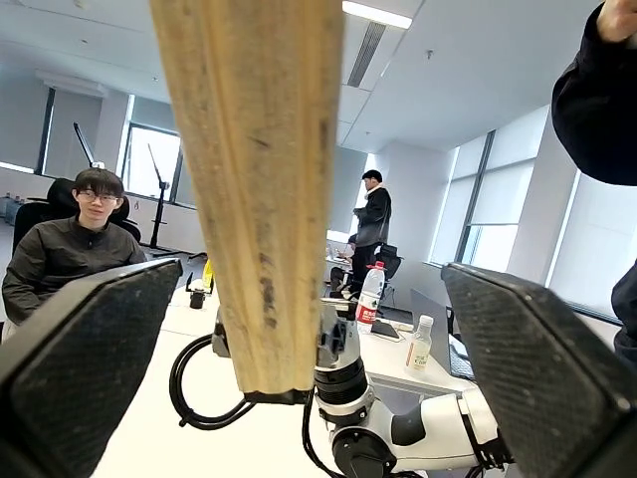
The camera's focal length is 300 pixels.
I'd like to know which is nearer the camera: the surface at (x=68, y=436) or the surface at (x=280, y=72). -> The surface at (x=68, y=436).
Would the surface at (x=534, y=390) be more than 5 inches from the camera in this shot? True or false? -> False.
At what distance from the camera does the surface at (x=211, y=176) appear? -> About 3.9 inches.
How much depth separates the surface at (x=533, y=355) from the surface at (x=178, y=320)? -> About 34.8 inches.
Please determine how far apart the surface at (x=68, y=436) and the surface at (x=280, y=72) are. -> About 3.6 inches.
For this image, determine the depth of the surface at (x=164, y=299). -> About 3.5 inches.
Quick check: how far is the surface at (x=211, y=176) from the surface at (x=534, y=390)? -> About 4.2 inches.
